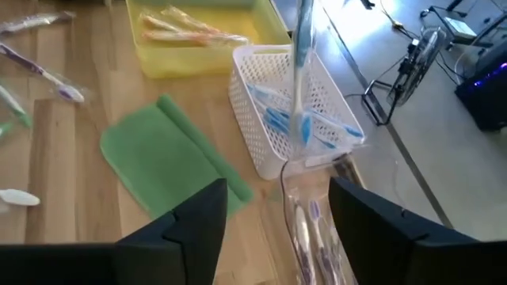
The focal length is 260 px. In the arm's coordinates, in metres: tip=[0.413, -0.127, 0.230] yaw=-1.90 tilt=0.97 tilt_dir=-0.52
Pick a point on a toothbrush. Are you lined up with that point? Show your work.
Toothbrush: pixel (69, 92)
Spot straight below the gripper: (215, 265)
Offset right in the image ≈ -0.218 m
Offset up in the image ≈ 0.199 m
Image right, in the arm's axes = (cos(yaw), sin(yaw)) = (cos(-1.90), sin(-1.90)) = (-0.323, -0.946)
Image up, in the arm's axes = (-sin(yaw), cos(yaw)) = (0.946, -0.323)
Move = offset right × image right + offset up × image up = -0.218 × (-0.323, -0.946) + 0.199 × (0.946, -0.323) = (0.259, 0.142) m
Target = tip + move = (0.413, -0.127) + (0.259, 0.142) = (0.672, 0.015) m
Distance to move = √(0.259² + 0.142²) = 0.295 m
Lined up (within 0.02 m)? 0.295 ≥ 0.02, so no
